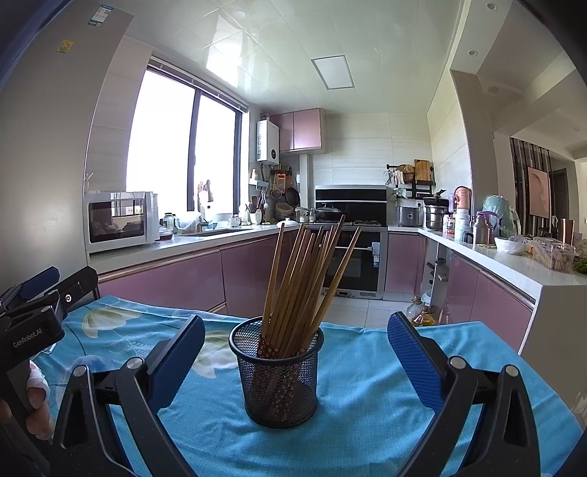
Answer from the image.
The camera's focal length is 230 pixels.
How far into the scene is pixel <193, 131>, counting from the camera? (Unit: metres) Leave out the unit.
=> 1.681
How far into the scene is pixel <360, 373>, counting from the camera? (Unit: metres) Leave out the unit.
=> 0.265
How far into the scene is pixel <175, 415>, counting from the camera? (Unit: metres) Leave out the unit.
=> 0.178
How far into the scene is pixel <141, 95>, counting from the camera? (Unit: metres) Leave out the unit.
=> 1.057
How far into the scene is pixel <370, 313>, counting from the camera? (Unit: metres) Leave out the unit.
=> 2.019
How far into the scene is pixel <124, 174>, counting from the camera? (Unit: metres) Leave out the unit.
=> 1.051
